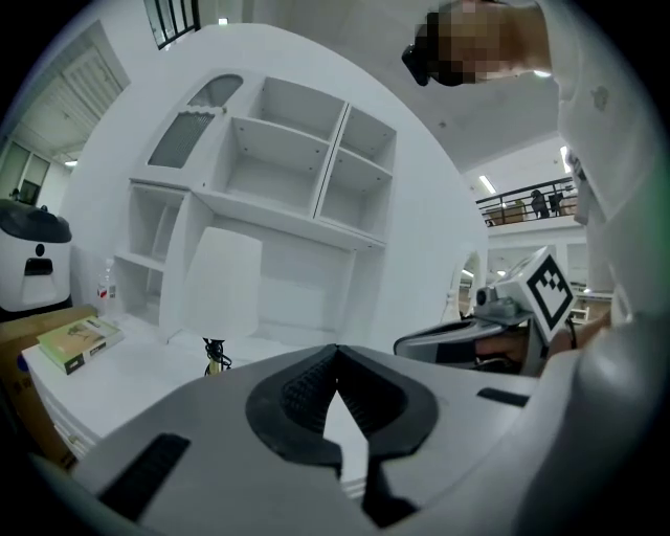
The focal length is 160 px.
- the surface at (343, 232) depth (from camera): 53.8 cm
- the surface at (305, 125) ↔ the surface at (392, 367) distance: 108.3 cm
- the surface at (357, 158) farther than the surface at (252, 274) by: 29.2 cm
